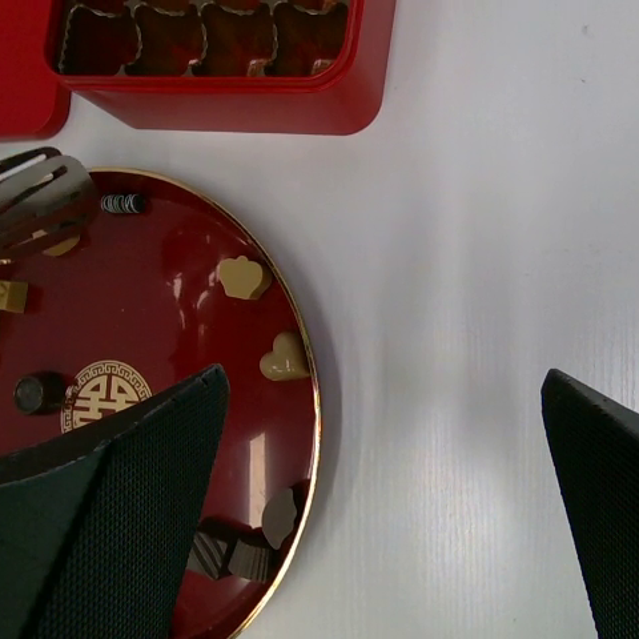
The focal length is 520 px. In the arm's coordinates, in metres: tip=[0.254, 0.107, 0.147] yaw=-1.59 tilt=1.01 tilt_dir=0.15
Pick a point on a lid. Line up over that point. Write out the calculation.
Lid: at (15, 100)
Where the gripper would land: (451, 381)
Gap right in the picture ≈ -0.300 m
Gap up in the picture ≈ 0.192 m
Picture right, in the arm's axes = (cos(yaw), sin(yaw)) = (cos(-1.59), sin(-1.59)) = (-0.019, -1.000)
Picture up, in the arm's axes = (-sin(yaw), cos(yaw)) = (1.000, -0.019)
Move = gap right * picture right + gap up * picture up = -0.300 * (-0.019, -1.000) + 0.192 * (1.000, -0.019) = (0.198, 0.296) m
Goal = tip + move = (0.254, 0.107) + (0.198, 0.296) = (0.452, 0.403) m
Length of the move = sqrt(0.198^2 + 0.296^2) = 0.356 m
Lined up before the move (within 0.02 m)? 0.356 >= 0.02, so no
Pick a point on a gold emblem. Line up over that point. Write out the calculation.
Gold emblem: at (107, 386)
Where the gripper would land: (451, 381)
Gap right in the picture ≈ -0.216 m
Gap up in the picture ≈ -0.004 m
Picture right, in the arm's axes = (cos(yaw), sin(yaw)) = (cos(-1.59), sin(-1.59)) = (-0.019, -1.000)
Picture up, in the arm's axes = (-sin(yaw), cos(yaw)) = (1.000, -0.019)
Move = gap right * picture right + gap up * picture up = -0.216 * (-0.019, -1.000) + (-0.004) * (1.000, -0.019) = (0.000, 0.216) m
Goal = tip + move = (0.254, 0.107) + (0.000, 0.216) = (0.254, 0.323) m
Length of the move = sqrt(0.000^2 + 0.216^2) = 0.216 m
Lined up before the move (within 0.02 m)? 0.216 >= 0.02, so no
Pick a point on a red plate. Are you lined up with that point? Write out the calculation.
Red plate: at (137, 300)
Where the gripper would land: (451, 381)
Gap right in the picture ≈ -0.196 m
Gap up in the picture ≈ 0.050 m
Picture right, in the arm's axes = (cos(yaw), sin(yaw)) = (cos(-1.59), sin(-1.59)) = (-0.019, -1.000)
Picture up, in the arm's axes = (-sin(yaw), cos(yaw)) = (1.000, -0.019)
Move = gap right * picture right + gap up * picture up = -0.196 * (-0.019, -1.000) + 0.050 * (1.000, -0.019) = (0.054, 0.195) m
Goal = tip + move = (0.254, 0.107) + (0.054, 0.195) = (0.308, 0.302) m
Length of the move = sqrt(0.054^2 + 0.195^2) = 0.202 m
Lined up (within 0.02 m)? 0.202 >= 0.02, so no
